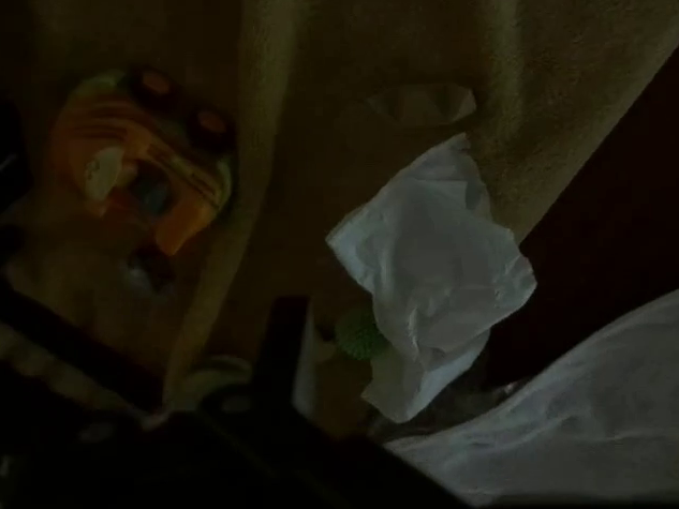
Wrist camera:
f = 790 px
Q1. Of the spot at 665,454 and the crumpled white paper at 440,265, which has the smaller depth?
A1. the crumpled white paper at 440,265

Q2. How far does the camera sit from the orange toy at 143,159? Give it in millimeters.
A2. 493 millimeters

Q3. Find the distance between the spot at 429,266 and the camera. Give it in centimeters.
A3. 50.7 centimeters

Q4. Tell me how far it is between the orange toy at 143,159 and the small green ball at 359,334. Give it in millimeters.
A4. 191 millimeters

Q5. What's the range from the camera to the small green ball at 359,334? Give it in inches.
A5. 22.0 inches

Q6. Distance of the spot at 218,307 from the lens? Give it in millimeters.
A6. 588 millimeters

